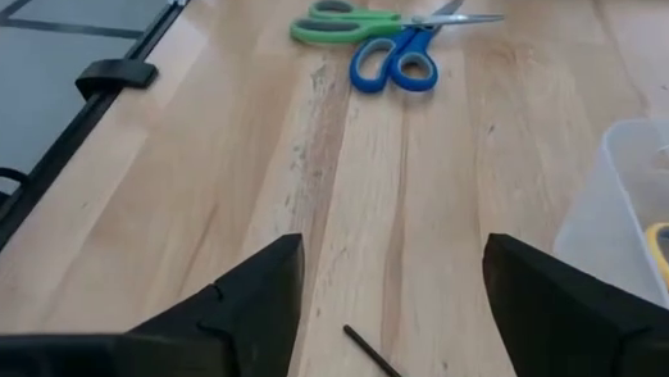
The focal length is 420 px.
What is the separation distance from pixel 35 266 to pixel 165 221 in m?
0.073

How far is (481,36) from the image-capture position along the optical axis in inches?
14.95

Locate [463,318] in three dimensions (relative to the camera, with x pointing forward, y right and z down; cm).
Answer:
(21.6, 6.8, 6.8)

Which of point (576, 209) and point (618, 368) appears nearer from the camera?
point (618, 368)

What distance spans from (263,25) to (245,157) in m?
0.174

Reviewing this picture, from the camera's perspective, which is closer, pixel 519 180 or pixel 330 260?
pixel 330 260

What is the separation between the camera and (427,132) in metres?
0.301

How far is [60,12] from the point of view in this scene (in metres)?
2.042

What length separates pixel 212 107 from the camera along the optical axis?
0.325 m

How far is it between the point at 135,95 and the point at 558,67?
35.8cm

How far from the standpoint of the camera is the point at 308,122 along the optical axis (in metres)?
0.311

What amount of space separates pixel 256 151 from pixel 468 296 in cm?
16.9

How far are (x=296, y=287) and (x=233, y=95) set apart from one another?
0.267 metres

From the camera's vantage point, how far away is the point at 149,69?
34.5cm

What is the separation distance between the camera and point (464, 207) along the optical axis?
0.260m

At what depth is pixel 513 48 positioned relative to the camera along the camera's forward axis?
0.367 metres

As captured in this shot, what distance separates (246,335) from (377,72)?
1.015 feet

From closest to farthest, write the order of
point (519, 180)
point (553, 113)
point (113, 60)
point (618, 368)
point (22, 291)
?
point (618, 368) < point (22, 291) < point (519, 180) < point (553, 113) < point (113, 60)

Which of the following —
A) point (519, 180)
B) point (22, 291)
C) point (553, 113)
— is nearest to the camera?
point (22, 291)

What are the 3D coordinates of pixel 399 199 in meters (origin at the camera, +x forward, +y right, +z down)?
(0.265, 0.042, 0.007)

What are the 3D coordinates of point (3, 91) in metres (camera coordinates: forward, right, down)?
(1.670, -1.314, -0.385)

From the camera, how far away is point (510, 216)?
0.254 metres
